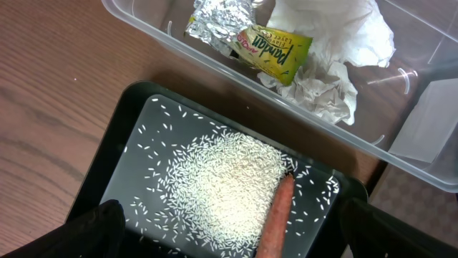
what's the side-to-side gap from the fingers to the black tray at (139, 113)
(Unit: millimetres) No need to be exact. Positive means right.
Answer: -102
what's the side-to-side gap from the fingers to the carrot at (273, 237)
(Unit: millimetres) No need to be exact. Count right as positive.
Answer: +46
For the tool to point directly at the carrot, does it move up or down in the camera picture?
Answer: down
how far ahead along the gripper direction is the carrot
(Unit: millimetres) No need to be exact.
Answer: 103
